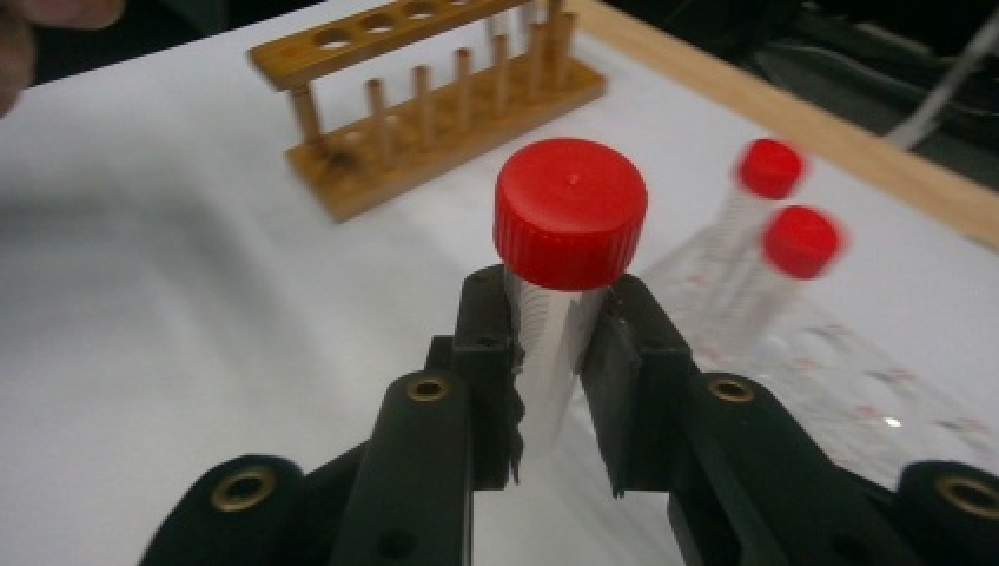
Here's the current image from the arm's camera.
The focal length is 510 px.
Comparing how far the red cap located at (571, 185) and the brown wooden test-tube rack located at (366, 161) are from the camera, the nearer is the red cap.
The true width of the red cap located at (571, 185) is 1.7 centimeters.
